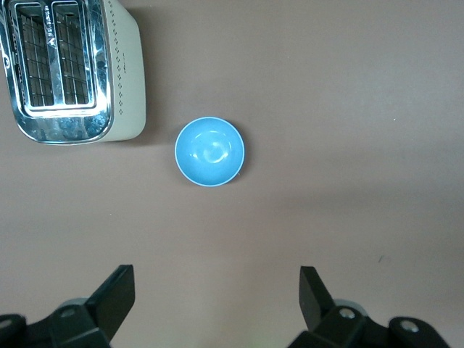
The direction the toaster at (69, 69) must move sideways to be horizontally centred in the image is right.
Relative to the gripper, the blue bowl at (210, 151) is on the left.
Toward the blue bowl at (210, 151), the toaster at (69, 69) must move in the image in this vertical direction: down.
